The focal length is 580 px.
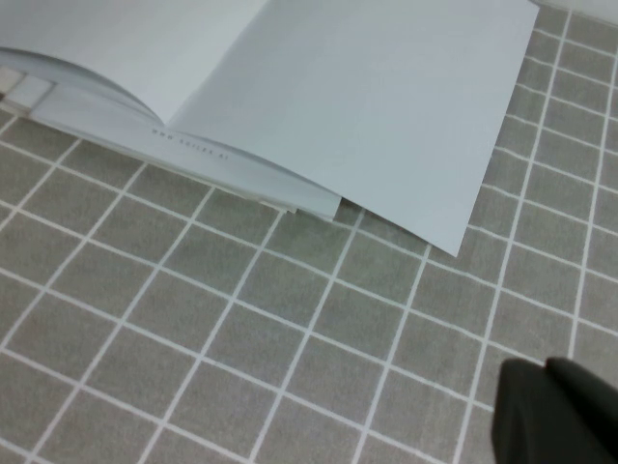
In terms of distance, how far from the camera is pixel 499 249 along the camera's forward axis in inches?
15.10

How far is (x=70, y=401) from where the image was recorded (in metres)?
0.302

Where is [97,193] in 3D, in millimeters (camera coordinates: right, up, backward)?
(-132, 32, -368)

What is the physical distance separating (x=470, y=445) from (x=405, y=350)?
6.0 cm

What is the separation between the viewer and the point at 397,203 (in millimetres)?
377

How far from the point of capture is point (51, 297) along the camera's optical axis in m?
0.329

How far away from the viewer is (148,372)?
314 millimetres

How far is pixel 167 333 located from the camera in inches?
12.86

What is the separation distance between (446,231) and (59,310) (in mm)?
239

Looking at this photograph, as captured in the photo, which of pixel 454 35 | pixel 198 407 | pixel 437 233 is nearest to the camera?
pixel 198 407

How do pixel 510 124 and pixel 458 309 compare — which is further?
pixel 510 124

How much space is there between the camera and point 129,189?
0.373 m

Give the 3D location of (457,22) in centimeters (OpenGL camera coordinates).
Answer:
(12.1, 17.9, -47.6)

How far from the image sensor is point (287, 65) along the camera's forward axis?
424mm

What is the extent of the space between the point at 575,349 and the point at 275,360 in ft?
0.588

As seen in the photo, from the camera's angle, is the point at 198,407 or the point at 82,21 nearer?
the point at 198,407

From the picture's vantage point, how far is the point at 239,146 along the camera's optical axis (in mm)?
380

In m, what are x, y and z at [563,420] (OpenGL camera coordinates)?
(0.039, -0.027, -0.091)

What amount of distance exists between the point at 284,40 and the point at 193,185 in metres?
0.140

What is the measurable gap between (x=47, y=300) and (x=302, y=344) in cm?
14.4

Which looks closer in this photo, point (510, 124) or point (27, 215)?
point (27, 215)

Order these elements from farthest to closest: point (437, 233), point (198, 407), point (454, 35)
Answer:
point (454, 35) > point (437, 233) > point (198, 407)

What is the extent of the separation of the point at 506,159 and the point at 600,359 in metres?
0.153
